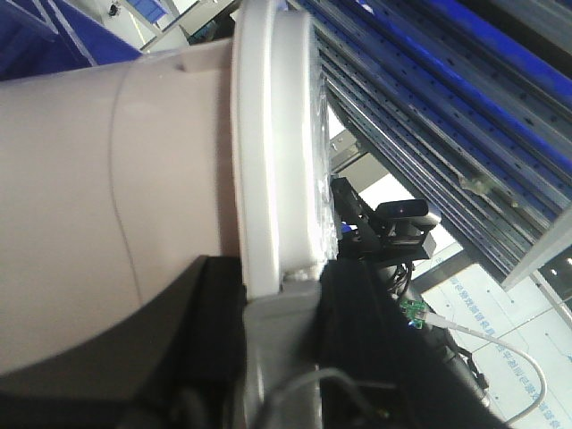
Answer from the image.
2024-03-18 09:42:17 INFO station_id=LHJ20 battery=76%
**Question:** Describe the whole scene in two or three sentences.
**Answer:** A large, pale, smooth object with a thick white curved rim fills the left side of the view, with dark, blurry gripper parts below it. To the right, black equipment and a thin cable stand out against a light background, and blue and grey slatted structures run diagonally across the upper right.

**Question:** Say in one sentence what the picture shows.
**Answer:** It shows a close-up of a big pale object with a curved white rim above dark gripper parts, with black equipment and blue slatted structures behind it.

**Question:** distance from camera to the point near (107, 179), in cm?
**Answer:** About 11.4 cm from the camera.

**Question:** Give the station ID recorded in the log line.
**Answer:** LHJ20

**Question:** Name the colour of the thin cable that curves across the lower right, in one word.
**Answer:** White

